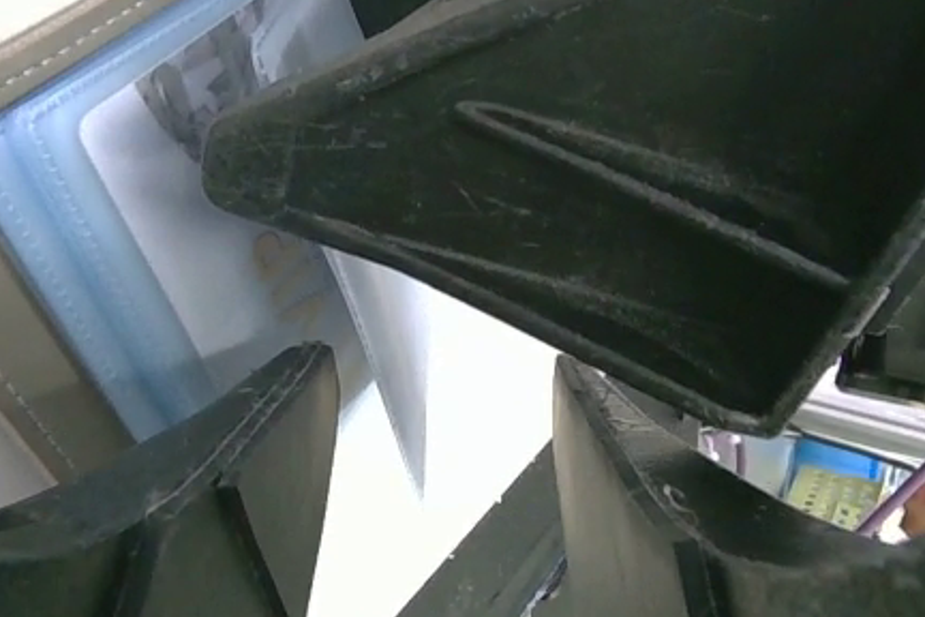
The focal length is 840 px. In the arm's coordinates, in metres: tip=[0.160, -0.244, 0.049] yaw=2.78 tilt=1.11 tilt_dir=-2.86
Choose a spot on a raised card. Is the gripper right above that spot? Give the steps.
Raised card: at (388, 371)
Going straight down, the gripper lands at: (374, 343)
Offset right in the picture ≈ 0.004 m
Offset up in the picture ≈ -0.008 m
Picture right, in the arm's axes = (cos(yaw), sin(yaw)) = (cos(2.78), sin(2.78)) = (-0.935, 0.354)
Picture up, in the arm's axes = (-sin(yaw), cos(yaw)) = (-0.354, -0.935)
Move = offset right · picture right + offset up · picture up = 0.004 · (-0.935, 0.354) + (-0.008) · (-0.354, -0.935) = (-0.001, 0.009) m
Goal = tip + move = (0.160, -0.244) + (-0.001, 0.009) = (0.159, -0.235) m
Length of the move = √((-0.001)² + 0.009²) = 0.009 m
Lined up (within 0.02 m)? 0.009 < 0.02, so yes
